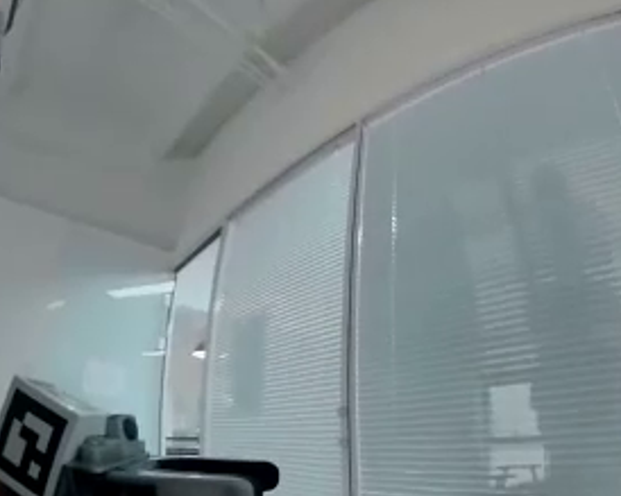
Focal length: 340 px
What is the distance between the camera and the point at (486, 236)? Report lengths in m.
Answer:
Approximately 0.847 m.
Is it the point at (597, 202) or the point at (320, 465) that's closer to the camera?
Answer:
The point at (597, 202) is closest.
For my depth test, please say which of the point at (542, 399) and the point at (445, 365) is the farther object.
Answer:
Farther: the point at (445, 365)
